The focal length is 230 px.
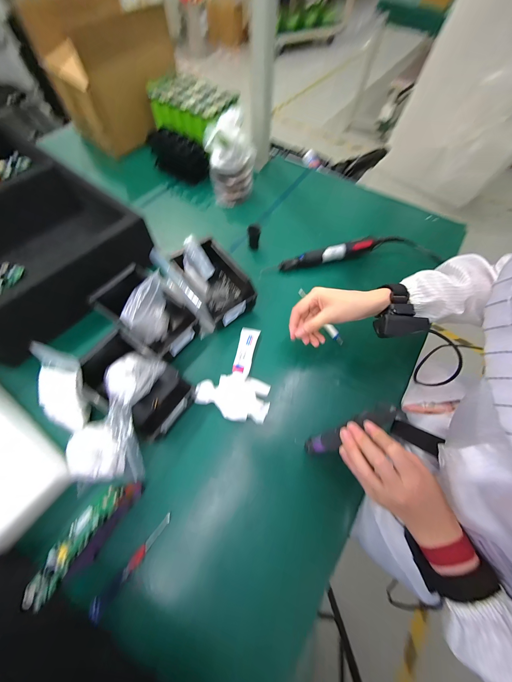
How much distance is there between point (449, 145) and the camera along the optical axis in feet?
5.052

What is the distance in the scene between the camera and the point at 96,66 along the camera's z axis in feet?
1.915

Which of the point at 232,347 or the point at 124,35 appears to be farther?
the point at 124,35

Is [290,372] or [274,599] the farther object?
[274,599]

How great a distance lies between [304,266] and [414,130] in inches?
69.88

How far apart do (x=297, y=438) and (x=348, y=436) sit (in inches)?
4.54

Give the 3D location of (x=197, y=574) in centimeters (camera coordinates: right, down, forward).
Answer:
(-19.0, 75.4, 75.4)

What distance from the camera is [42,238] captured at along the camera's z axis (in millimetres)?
541

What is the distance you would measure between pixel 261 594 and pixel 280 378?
117.2 centimetres

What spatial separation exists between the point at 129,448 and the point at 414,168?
251.3cm

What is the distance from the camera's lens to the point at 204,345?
18.52 inches

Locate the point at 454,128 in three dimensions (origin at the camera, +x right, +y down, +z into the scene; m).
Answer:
(1.263, -1.347, 1.485)

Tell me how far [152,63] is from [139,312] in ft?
2.529

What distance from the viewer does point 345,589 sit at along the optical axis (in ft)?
2.820

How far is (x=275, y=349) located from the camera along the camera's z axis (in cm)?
47.9

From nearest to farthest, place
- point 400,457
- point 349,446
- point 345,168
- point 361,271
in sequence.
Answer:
point 400,457, point 349,446, point 361,271, point 345,168

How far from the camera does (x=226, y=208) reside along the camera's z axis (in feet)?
2.163

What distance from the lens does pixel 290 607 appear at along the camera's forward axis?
1089 mm

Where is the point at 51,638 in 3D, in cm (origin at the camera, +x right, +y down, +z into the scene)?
(-29.9, 43.6, 34.2)

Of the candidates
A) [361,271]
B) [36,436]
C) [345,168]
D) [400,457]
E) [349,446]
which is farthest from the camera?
[345,168]

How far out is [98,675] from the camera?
1.033 feet

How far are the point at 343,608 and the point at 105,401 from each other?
109.1 centimetres

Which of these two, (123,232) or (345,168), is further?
(345,168)
